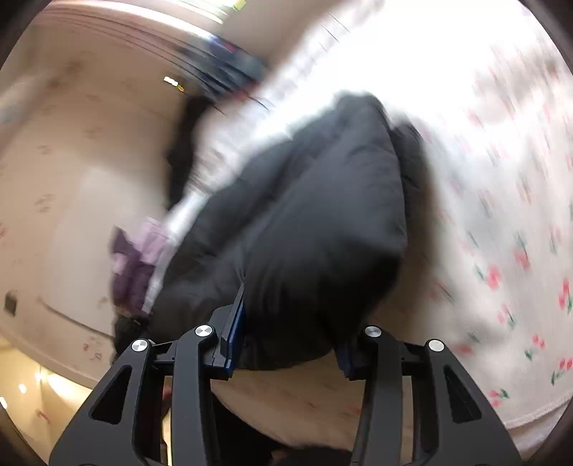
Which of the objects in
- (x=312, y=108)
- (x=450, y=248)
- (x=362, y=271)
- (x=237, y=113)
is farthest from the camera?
(x=237, y=113)

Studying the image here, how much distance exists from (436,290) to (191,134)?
125.9 cm

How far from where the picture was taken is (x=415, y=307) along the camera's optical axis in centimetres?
17.0

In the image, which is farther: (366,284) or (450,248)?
(450,248)

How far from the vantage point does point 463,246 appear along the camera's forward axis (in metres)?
0.15

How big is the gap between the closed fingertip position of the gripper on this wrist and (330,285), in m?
0.05

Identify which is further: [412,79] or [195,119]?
[195,119]

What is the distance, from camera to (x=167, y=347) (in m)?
0.07

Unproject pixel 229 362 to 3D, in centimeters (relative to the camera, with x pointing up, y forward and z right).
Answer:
(-4.7, 6.9, -2.1)

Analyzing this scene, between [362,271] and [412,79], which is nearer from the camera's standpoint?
[362,271]

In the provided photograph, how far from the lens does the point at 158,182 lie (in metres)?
1.11

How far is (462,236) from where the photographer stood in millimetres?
154

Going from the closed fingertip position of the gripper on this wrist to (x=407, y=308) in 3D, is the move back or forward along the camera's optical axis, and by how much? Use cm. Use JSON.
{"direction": "forward", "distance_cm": 4.7}

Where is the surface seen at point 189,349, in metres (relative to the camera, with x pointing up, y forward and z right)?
(-0.043, 0.068, -0.036)

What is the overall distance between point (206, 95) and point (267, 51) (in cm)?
42.2

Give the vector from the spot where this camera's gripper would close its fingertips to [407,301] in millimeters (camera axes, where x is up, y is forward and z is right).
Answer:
(-29, 49, 114)

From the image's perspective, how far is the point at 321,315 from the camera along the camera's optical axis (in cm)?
8.7

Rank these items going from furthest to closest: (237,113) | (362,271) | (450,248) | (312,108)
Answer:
(237,113) > (312,108) > (450,248) > (362,271)

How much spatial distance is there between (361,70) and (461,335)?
1.621ft

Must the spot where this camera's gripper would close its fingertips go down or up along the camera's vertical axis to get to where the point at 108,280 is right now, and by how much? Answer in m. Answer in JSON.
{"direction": "down", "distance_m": 0.186}

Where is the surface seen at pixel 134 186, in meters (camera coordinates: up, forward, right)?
(0.262, 1.000, -0.853)

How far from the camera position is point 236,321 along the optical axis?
0.291 feet

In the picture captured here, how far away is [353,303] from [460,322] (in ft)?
0.46

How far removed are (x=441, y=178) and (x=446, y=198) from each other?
25 millimetres

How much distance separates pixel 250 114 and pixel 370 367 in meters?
0.96

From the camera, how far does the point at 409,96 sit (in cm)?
24.2

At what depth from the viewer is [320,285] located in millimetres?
86
